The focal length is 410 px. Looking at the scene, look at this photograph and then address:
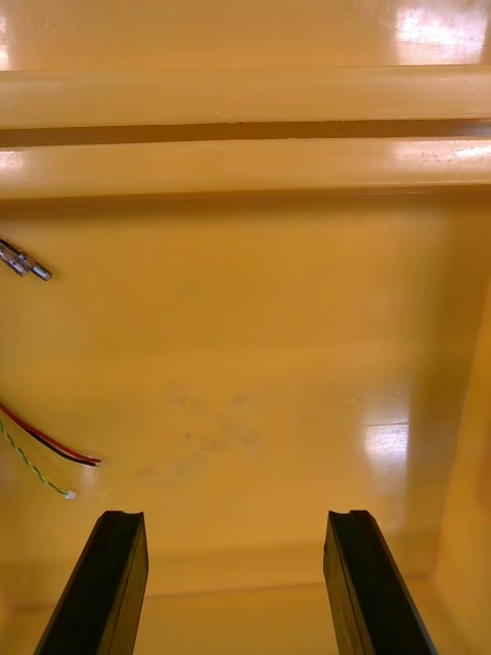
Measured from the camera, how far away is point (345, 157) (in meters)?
0.131

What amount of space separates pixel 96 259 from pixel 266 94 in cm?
11.5

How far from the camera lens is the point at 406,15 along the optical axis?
0.172 m

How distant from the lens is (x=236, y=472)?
0.248 meters

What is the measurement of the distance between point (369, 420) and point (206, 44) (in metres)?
0.212

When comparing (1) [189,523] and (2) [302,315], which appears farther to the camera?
(1) [189,523]

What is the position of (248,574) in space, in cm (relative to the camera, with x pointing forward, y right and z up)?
(28.0, 0.8, -17.3)

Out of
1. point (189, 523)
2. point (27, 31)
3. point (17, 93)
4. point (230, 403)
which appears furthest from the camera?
point (189, 523)

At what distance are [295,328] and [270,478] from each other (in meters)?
0.101

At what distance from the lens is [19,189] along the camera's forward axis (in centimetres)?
13.4

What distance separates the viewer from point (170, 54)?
17.0 cm

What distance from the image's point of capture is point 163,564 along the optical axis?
0.270 m

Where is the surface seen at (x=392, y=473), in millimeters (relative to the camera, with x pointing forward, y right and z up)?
(259, 100, -94)

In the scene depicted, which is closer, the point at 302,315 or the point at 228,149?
the point at 228,149

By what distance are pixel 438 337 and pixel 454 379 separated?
31 millimetres

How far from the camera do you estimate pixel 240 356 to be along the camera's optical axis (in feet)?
0.728

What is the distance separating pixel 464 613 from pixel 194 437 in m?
0.219

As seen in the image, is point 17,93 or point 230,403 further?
point 230,403

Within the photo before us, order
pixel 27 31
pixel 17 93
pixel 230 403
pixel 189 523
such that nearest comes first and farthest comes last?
pixel 17 93
pixel 27 31
pixel 230 403
pixel 189 523

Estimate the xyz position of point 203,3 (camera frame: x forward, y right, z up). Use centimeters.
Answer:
(16.5, -1.4, 13.4)

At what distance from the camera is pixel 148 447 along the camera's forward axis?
0.238m

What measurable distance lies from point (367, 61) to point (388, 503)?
0.837 ft

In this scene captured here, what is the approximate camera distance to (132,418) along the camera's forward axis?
0.230 metres
